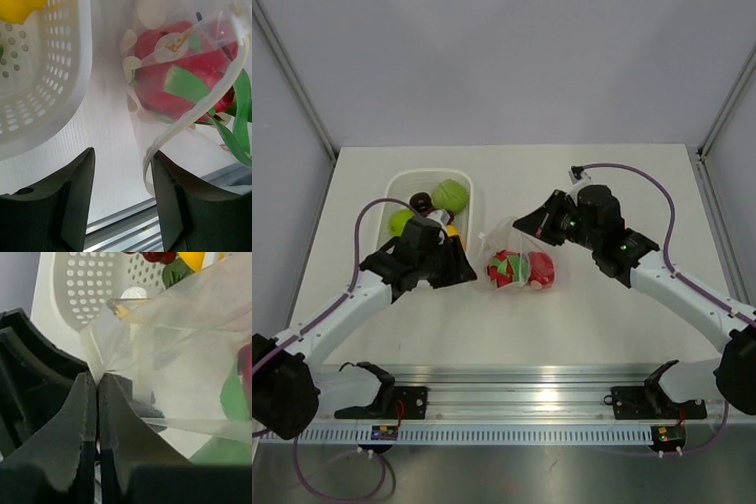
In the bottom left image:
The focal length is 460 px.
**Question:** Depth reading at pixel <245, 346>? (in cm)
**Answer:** 29.3 centimetres

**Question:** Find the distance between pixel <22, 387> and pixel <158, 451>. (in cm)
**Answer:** 18.9 centimetres

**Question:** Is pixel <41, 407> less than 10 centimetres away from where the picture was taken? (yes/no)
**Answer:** No

